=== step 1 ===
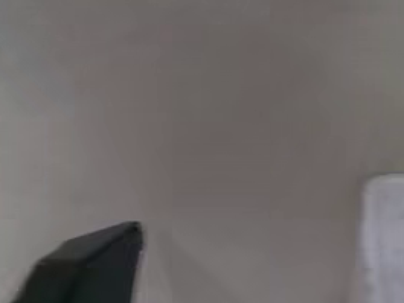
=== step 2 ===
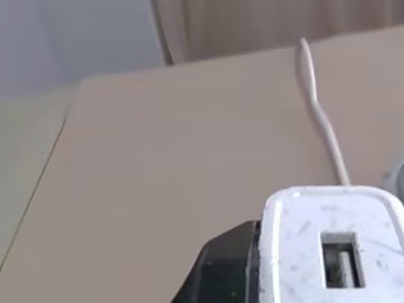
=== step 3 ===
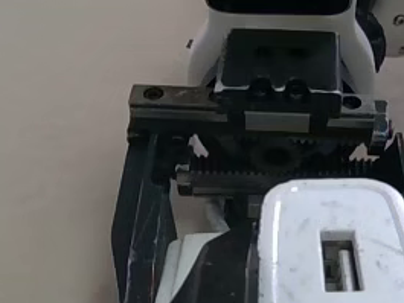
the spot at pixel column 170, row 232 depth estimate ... 6.9 in
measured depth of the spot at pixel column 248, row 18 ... 6.9 in
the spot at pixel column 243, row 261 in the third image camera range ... 3.2 in
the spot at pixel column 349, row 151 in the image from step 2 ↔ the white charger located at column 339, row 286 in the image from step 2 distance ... 16.1 in
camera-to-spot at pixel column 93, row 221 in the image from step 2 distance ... 18.8 in
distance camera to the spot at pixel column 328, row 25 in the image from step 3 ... 6.8 in
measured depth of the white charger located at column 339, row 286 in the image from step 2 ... 3.1 in
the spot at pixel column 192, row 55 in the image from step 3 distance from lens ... 7.8 in
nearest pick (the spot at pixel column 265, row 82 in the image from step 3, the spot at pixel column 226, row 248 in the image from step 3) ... the spot at pixel column 226, row 248 in the image from step 3
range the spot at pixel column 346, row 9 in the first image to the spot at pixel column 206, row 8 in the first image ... 0.8 in
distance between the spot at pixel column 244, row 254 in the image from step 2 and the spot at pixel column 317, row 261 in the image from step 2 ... 0.4 in
